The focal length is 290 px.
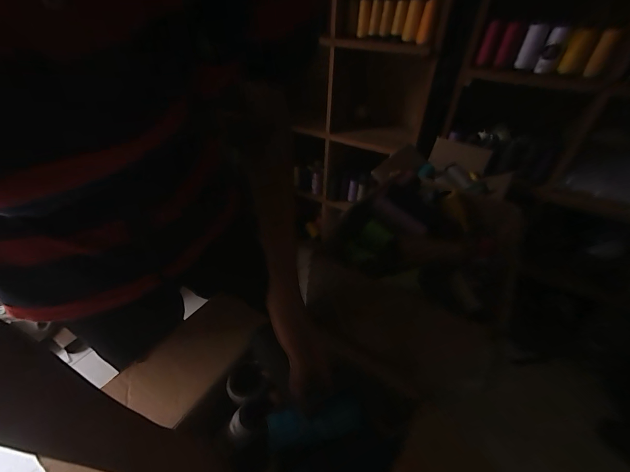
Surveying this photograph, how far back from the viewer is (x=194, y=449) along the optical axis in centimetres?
31.9

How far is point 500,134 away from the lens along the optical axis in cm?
84.4

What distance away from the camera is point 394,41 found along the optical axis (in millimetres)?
899

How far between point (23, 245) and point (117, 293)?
0.127 meters

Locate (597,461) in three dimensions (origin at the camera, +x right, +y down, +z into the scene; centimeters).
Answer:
(92.8, 74.3, 94.6)

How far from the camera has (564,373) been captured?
3.490ft

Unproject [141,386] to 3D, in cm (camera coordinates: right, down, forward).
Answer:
(-21.5, 18.6, 35.5)

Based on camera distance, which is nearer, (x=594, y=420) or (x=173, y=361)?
(x=173, y=361)

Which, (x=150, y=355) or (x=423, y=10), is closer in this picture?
(x=150, y=355)

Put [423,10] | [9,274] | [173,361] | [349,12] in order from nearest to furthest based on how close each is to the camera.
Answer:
[9,274] < [173,361] < [423,10] < [349,12]

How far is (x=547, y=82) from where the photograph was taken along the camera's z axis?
0.708 meters

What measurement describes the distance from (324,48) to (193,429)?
45.42 inches

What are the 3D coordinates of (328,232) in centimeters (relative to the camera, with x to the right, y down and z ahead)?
(6.3, -1.6, 133.8)

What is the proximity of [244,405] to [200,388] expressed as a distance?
61mm

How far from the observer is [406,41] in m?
0.871

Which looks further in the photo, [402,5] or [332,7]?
[332,7]

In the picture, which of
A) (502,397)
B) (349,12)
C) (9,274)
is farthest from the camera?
(502,397)

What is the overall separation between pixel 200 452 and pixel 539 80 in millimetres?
1022

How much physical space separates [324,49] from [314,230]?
28.47 inches

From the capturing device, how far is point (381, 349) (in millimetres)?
480

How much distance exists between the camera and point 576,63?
0.645 metres

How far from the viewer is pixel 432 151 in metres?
0.950

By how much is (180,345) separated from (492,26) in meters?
0.993
